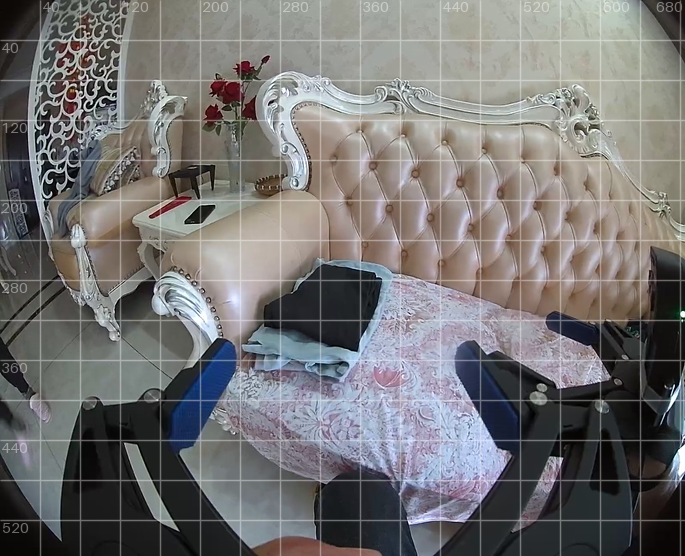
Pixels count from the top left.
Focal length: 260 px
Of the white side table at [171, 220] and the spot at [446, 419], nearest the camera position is the spot at [446, 419].
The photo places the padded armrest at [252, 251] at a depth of 512 millimetres.
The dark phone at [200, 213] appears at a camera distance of 954 millimetres.
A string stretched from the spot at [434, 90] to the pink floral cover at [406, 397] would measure 1009 millimetres.
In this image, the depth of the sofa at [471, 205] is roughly 703 millimetres.
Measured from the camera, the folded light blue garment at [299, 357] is 396 millimetres away.
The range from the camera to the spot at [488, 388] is 81 millimetres.
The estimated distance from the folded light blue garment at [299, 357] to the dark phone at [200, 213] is 865 millimetres.
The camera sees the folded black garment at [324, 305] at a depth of 507 millimetres.
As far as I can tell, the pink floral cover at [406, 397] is 379 millimetres from the camera.
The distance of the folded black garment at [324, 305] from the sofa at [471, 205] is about 525 millimetres.
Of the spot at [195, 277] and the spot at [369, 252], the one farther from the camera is the spot at [369, 252].
